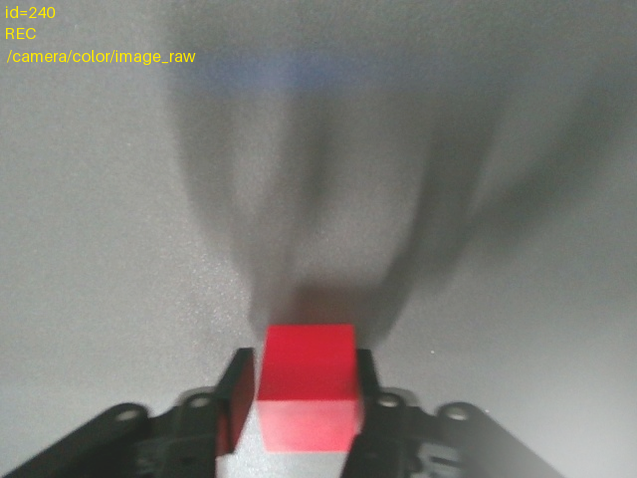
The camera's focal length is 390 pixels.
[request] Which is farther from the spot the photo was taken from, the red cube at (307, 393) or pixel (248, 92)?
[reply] red cube at (307, 393)
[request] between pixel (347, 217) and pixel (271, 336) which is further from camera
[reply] pixel (271, 336)
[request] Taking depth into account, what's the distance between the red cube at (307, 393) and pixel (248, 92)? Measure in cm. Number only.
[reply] 10.0
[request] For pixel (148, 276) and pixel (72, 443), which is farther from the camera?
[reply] pixel (148, 276)
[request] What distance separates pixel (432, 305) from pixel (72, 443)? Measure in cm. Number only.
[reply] 12.2
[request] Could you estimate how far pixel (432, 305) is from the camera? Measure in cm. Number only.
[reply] 14.9
